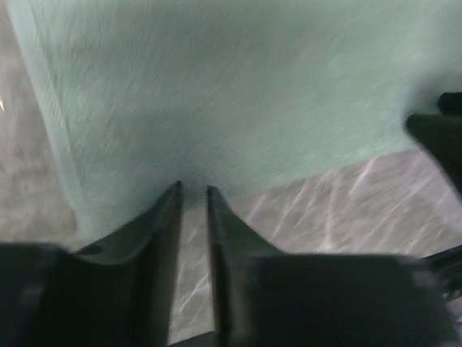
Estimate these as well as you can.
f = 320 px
1. Does reaching the green towel at (241, 75) mean moving the hand left or right?
right
2. What is the forward (approach-axis) distance from the jaw tips to the green towel at (241, 75)? Give it in cm. No need to be exact. Number only.
5
